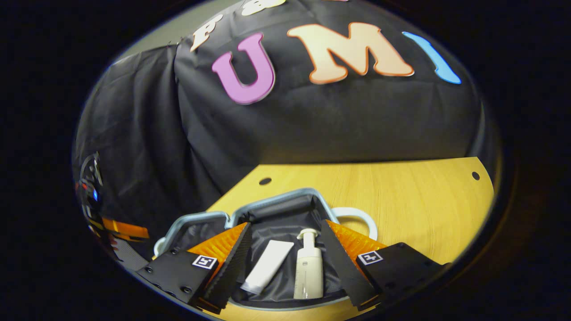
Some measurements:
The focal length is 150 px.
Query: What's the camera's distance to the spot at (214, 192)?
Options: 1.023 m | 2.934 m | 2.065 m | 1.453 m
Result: 1.023 m
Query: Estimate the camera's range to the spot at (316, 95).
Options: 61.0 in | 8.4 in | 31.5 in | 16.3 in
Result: 16.3 in
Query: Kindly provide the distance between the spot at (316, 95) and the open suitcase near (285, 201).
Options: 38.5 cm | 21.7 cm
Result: 38.5 cm
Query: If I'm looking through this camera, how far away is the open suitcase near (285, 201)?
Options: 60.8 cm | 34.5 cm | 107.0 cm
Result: 34.5 cm
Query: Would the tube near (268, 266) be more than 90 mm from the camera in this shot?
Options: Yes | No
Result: Yes
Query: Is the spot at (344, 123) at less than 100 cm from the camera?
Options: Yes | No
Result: Yes
